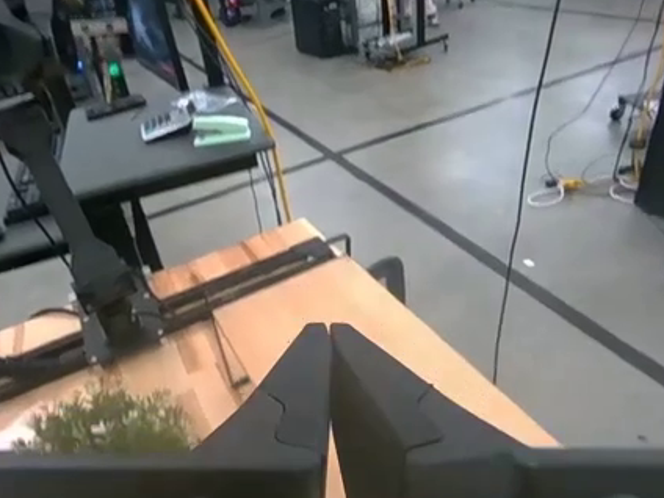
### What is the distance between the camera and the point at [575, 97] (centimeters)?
364.4 cm

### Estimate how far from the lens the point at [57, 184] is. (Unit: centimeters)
70.1 cm

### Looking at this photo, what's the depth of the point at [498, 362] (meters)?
1.838 m

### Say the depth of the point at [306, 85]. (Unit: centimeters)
470.7 cm

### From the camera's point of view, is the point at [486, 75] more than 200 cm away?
Yep

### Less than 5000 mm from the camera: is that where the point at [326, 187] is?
Yep

